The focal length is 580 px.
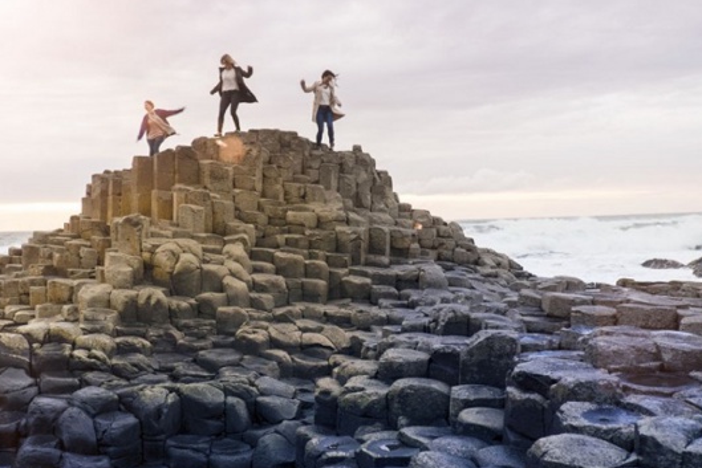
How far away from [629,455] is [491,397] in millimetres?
2334

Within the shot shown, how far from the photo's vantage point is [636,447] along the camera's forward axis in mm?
4300

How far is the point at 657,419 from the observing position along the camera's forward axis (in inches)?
175

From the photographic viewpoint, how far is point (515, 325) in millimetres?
8380

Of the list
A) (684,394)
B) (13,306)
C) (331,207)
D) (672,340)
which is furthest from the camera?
(331,207)

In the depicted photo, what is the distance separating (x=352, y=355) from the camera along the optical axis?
1020cm

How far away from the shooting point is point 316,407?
8.07 meters

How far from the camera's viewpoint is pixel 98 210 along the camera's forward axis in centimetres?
1501

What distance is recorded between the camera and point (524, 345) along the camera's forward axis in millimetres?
7333

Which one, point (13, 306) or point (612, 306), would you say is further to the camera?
point (13, 306)

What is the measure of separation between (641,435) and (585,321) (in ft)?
12.8

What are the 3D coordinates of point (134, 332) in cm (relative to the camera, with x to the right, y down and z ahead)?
(-371, 168, 985)

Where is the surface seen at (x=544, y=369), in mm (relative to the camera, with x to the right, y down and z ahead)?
(2022, 1413, 6030)

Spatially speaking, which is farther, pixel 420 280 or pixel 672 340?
pixel 420 280

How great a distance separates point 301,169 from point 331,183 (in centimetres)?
86

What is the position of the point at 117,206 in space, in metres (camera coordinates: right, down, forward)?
(-5.81, -0.69, 14.34)

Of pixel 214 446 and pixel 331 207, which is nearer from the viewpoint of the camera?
pixel 214 446

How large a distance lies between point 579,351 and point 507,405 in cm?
151

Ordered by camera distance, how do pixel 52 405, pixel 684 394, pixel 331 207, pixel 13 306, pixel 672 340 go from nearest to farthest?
pixel 684 394
pixel 672 340
pixel 52 405
pixel 13 306
pixel 331 207

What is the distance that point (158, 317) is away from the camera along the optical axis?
10.2 meters

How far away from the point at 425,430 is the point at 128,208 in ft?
33.3

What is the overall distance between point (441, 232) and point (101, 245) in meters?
9.11

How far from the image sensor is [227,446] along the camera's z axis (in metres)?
8.21
